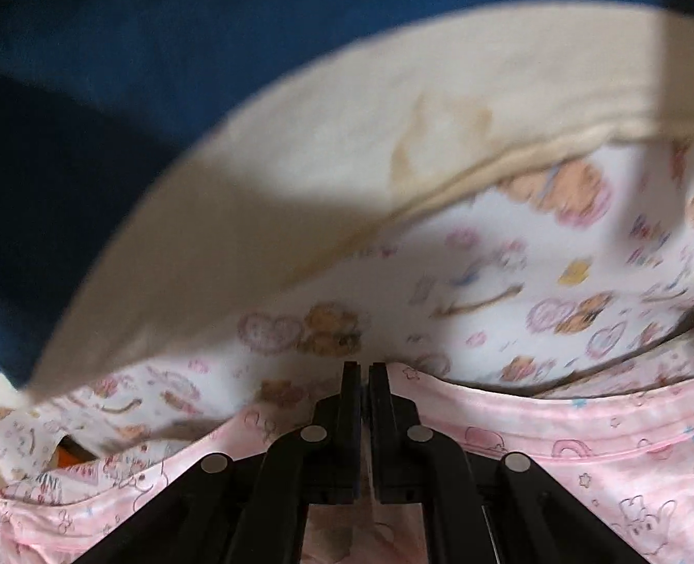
| lens-to-point at (x=380, y=437) distance (cm) | 7.9 |
| nearest to cam (the point at (x=344, y=467)|the point at (x=583, y=335)) | point at (x=344, y=467) |
| the point at (x=380, y=254) depth from viewpoint (cm) | 11.2 |
| depth to the point at (x=607, y=181) (cm) | 8.7 |
| the point at (x=609, y=122) z-depth (cm) | 7.0 |
| distance camera to the point at (x=123, y=397) (cm) | 16.7 |
